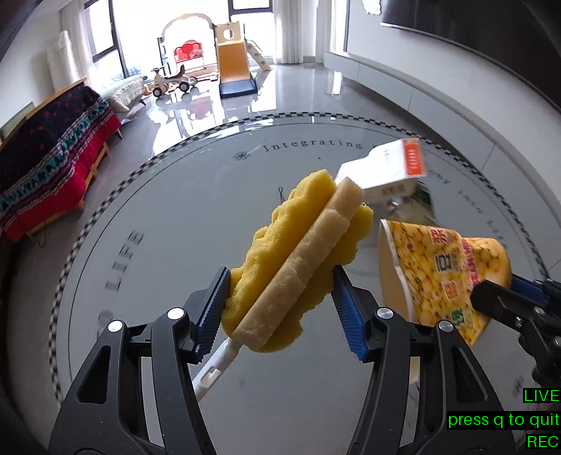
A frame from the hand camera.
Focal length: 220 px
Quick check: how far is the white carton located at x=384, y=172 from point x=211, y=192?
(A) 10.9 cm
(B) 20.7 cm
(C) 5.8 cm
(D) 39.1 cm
B
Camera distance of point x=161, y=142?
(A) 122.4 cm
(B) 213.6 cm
A
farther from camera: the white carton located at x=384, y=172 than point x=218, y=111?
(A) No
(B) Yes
A
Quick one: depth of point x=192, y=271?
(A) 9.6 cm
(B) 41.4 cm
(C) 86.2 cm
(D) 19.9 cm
D
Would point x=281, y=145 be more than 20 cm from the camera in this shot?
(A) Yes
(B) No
A
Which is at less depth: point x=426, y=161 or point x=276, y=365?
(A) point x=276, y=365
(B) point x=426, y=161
A
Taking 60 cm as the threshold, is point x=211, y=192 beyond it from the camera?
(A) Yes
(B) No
B
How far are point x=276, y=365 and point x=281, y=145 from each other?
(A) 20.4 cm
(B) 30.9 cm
B
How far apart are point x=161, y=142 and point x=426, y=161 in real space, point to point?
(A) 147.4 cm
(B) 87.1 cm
A
